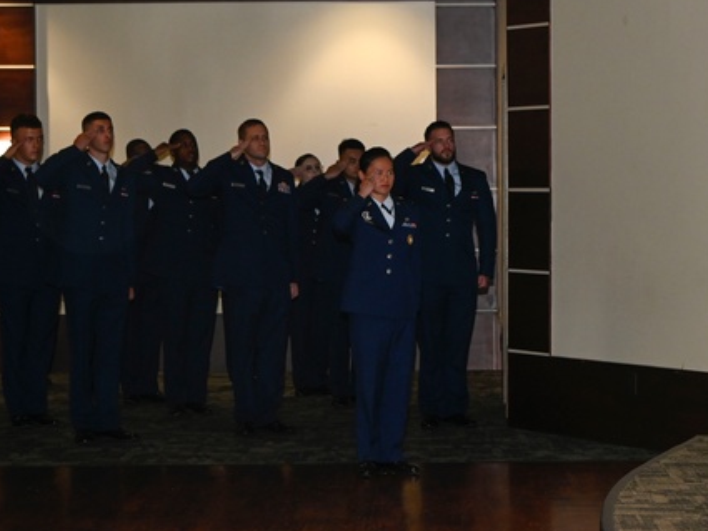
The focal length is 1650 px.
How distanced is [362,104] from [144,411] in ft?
11.5

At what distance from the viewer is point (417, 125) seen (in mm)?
12260

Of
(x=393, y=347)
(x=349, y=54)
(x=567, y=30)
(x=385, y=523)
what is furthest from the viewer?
(x=349, y=54)

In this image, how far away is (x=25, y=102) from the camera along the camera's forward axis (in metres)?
12.4

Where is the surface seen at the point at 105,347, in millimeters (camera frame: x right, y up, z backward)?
(-1242, -411, -8331)

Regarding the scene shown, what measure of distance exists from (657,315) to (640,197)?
1.95ft

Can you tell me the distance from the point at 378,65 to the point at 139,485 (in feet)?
19.0

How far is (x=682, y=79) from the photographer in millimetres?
7781

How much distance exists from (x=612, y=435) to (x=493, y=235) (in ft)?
4.44

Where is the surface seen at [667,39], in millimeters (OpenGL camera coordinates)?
(1502, 1087, -7860)

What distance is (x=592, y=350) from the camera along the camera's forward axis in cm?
844

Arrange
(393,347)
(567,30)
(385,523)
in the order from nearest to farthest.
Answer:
(385,523) < (393,347) < (567,30)

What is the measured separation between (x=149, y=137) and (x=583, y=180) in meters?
4.79

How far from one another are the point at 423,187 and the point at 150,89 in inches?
166

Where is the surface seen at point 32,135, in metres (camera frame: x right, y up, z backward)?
(-1.69, 0.68, -8.81)

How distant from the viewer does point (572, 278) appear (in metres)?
8.60

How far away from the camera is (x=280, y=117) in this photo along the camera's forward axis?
40.5 feet

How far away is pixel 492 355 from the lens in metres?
12.2

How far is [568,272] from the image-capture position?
863cm

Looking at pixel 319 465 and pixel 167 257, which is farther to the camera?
pixel 167 257

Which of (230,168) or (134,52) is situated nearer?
(230,168)

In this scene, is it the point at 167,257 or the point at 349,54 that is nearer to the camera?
the point at 167,257

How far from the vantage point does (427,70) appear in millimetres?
12244
